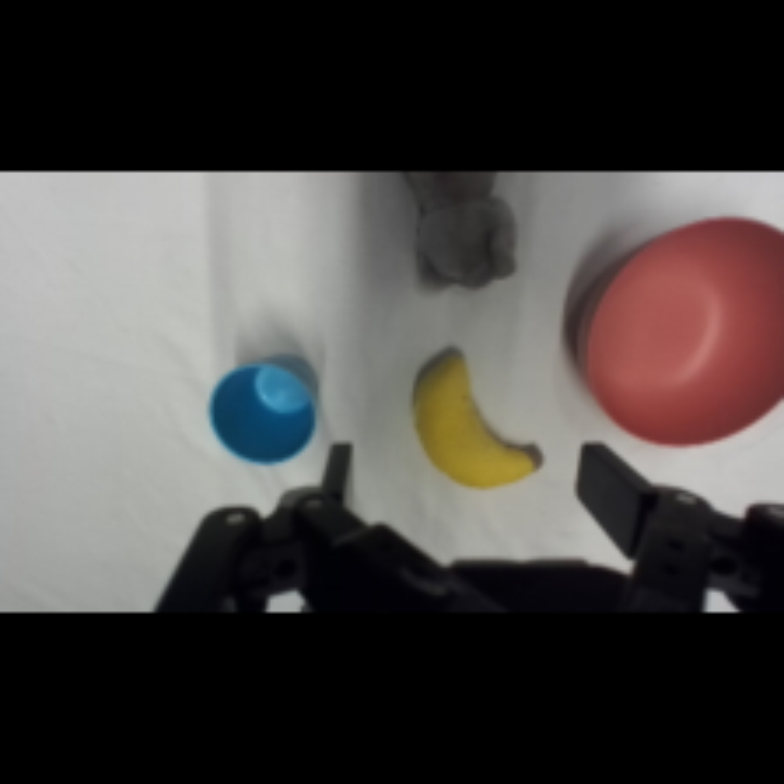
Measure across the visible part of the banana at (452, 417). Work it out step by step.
Actual size ~ 12.1 cm
Opposite edges: (424, 376), (500, 485)
Size in the image = sqrt((500 - 424)**2 + (485 - 376)**2) = 133 px
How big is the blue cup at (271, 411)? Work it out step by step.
Actual size ~ 8.5 cm
Opposite edges: (211, 411), (313, 411)
Size in the image = 313 - 211 = 102 px
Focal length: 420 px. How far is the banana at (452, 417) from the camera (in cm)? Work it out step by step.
Distance from the camera = focal length * actual size / size in the image = 420 * 12.1 / 133 = 38.2 cm
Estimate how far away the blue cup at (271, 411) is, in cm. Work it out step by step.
Distance from the camera = focal length * actual size / size in the image = 420 * 8.5 / 102 = 35.0 cm
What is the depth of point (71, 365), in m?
0.376
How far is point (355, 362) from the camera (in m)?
0.379
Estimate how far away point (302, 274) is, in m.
0.356
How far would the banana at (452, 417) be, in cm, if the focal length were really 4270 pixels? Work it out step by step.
Distance from the camera = focal length * actual size / size in the image = 4270 * 12.1 / 133 = 388.5 cm
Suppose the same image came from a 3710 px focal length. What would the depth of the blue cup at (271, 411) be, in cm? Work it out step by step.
Distance from the camera = focal length * actual size / size in the image = 3710 * 8.5 / 102 = 309.2 cm
